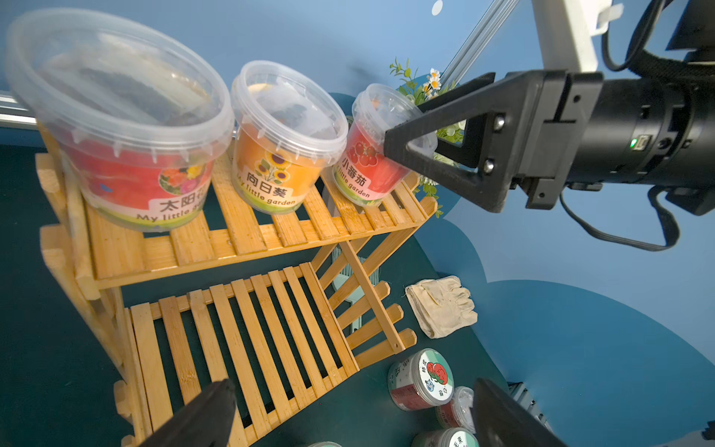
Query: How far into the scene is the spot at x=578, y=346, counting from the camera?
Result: 55.7 cm.
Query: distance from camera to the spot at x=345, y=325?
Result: 44.2 cm.
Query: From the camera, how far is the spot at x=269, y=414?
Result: 33.5 cm.
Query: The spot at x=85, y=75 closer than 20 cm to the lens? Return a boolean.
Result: True
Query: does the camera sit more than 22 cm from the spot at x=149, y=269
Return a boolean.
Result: False
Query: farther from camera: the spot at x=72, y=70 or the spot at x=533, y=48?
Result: The spot at x=533, y=48.
